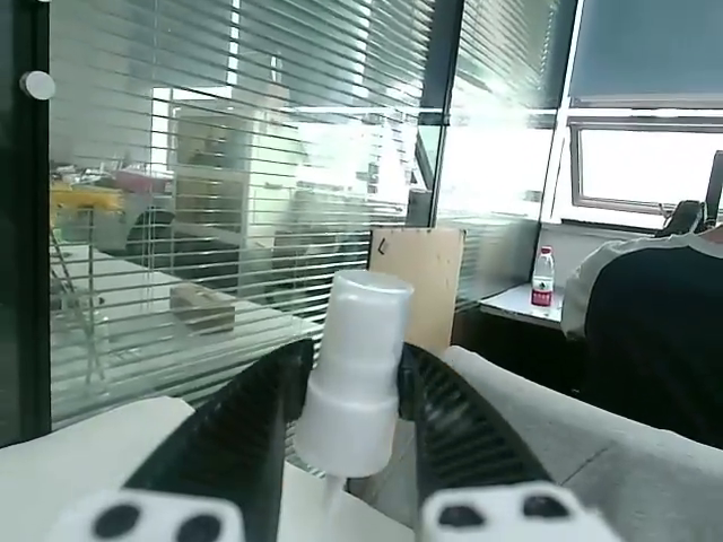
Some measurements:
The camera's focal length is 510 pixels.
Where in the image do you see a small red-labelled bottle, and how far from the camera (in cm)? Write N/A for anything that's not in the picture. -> <542, 277>, 178 centimetres
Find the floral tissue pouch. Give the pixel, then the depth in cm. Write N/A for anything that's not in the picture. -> N/A
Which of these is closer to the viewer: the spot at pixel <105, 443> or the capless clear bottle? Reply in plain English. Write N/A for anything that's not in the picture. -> N/A
